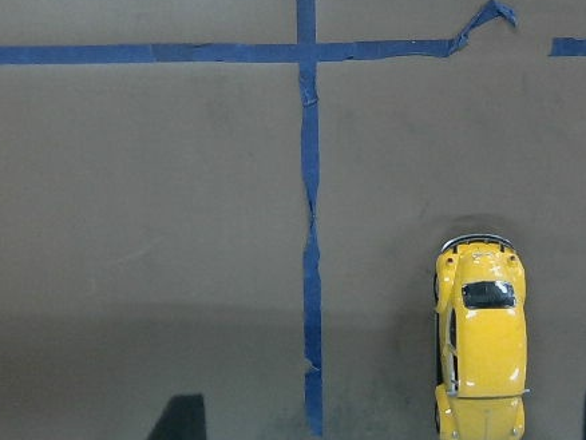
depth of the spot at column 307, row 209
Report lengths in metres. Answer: Roughly 0.35 m.
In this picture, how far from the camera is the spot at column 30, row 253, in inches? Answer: Roughly 14 in.
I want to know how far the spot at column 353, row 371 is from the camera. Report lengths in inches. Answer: Roughly 14 in.
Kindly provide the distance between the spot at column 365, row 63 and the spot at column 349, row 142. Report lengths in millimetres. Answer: Roughly 44 mm.
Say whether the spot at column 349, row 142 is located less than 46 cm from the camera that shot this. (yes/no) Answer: Yes.
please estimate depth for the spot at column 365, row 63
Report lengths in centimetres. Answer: Roughly 33 cm.
